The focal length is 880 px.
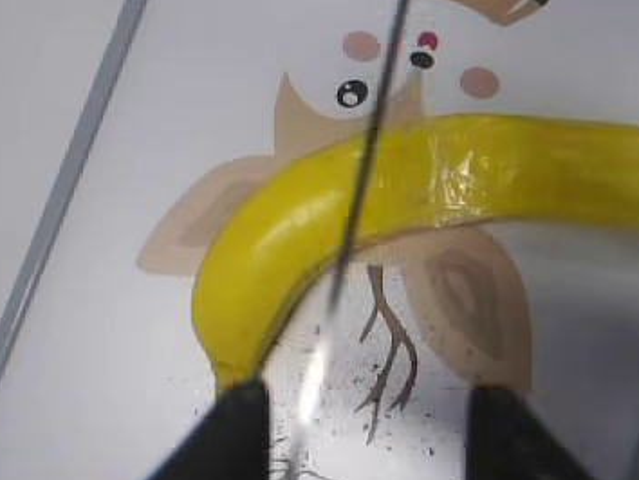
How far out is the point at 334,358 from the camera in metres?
0.30

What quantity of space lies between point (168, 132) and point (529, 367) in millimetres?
148

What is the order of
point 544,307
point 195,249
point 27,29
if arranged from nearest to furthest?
point 544,307 → point 195,249 → point 27,29

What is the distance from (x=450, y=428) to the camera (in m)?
0.29

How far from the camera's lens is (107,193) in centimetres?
31.7

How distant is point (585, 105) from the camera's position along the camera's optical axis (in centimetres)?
29.3

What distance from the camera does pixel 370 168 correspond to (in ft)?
0.89

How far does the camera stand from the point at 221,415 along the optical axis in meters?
0.11

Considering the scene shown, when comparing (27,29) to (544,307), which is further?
(27,29)

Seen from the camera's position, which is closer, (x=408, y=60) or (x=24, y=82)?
(x=408, y=60)

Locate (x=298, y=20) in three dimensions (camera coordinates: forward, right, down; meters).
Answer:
(0.309, -0.007, -0.077)

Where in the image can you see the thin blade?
(376,120)

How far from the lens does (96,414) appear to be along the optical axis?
0.31m

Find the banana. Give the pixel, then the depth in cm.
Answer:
[493,174], 26.5 cm

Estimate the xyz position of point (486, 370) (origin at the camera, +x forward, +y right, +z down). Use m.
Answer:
(0.291, 0.055, 0.043)

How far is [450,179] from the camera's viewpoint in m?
0.27

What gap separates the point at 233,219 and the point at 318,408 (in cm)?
7.1

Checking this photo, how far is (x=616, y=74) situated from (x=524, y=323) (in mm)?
89

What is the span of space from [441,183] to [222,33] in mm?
101
